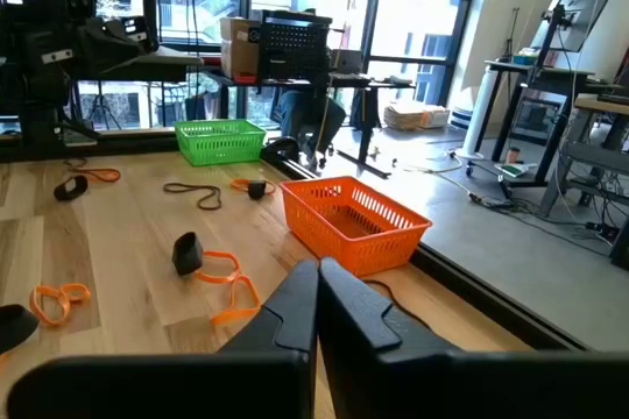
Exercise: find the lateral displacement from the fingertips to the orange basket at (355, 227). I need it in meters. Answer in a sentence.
In the left-right direction, the orange basket at (355, 227) is displaced from the claw by 0.080 m right.
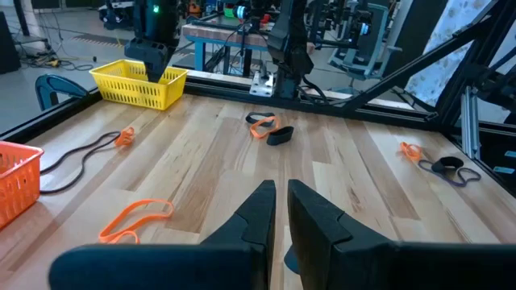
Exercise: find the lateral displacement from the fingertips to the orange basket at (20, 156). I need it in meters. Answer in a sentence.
In the left-right direction, the orange basket at (20, 156) is displaced from the claw by 0.251 m left.
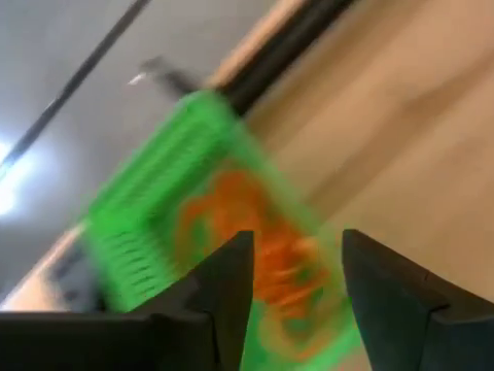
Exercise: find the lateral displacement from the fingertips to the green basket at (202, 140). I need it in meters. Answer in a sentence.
In the left-right direction, the green basket at (202, 140) is displaced from the claw by 0.055 m left.
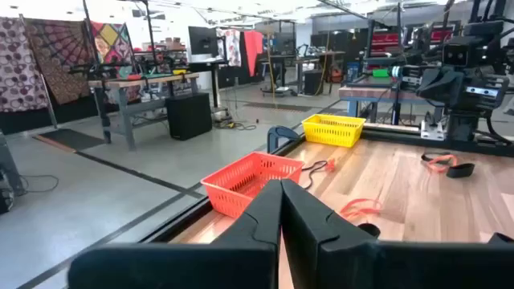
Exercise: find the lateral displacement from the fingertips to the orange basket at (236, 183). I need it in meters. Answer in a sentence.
In the left-right direction, the orange basket at (236, 183) is displaced from the claw by 0.052 m left.
